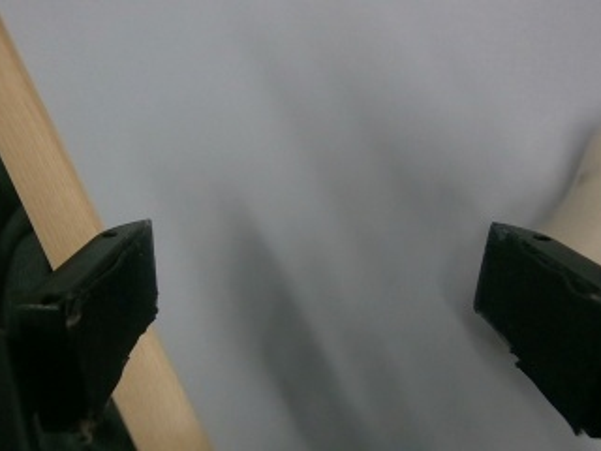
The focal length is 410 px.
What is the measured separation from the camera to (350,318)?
0.158 meters

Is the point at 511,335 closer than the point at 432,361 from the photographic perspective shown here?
Yes

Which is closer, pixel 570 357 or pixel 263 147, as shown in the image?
pixel 570 357

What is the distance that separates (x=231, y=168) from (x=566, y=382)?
0.126 meters

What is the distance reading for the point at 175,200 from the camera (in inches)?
6.31

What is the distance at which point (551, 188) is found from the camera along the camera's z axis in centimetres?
16.6

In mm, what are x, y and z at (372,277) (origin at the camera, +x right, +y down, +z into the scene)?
(28, 20, 160)

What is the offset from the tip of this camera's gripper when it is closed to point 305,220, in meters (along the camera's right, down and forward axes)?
(0.000, -0.008, 0.049)

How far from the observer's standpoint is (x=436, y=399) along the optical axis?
0.509 feet

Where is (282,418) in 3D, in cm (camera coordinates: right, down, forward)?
(-0.7, 7.2, 15.2)

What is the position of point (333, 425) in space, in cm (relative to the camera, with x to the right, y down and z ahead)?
(1.2, 7.5, 15.3)

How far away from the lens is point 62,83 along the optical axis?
164 millimetres

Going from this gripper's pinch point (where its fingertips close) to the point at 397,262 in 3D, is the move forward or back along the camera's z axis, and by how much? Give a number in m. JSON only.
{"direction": "forward", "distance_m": 0.048}

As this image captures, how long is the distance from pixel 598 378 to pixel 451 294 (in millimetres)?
94

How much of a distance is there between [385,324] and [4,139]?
0.172 metres

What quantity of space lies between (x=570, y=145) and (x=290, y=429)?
15.6 centimetres

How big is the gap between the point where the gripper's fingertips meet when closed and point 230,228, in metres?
0.056

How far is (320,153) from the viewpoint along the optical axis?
0.541 feet

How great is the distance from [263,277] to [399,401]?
0.068 m

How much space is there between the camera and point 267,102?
0.166m

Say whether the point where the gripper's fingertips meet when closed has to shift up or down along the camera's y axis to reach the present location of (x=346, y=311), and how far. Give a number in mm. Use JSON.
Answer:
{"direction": "down", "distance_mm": 26}

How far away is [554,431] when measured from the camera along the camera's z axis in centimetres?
15.5

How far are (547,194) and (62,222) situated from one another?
19.4cm

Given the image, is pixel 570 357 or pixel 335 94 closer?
pixel 570 357

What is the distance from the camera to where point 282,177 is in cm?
16.3
